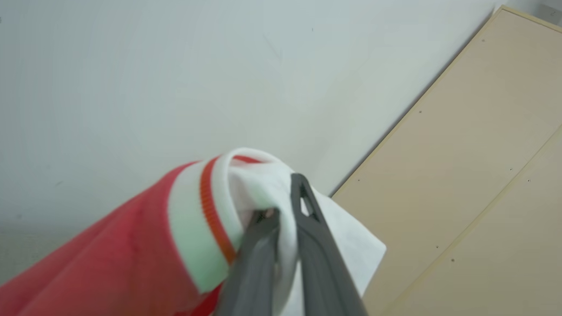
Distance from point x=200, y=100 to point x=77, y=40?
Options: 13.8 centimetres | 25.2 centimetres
25.2 centimetres
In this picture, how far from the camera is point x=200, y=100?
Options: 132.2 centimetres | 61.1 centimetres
61.1 centimetres
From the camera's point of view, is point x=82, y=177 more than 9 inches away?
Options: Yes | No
Yes
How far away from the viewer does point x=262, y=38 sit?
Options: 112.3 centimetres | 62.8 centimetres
62.8 centimetres
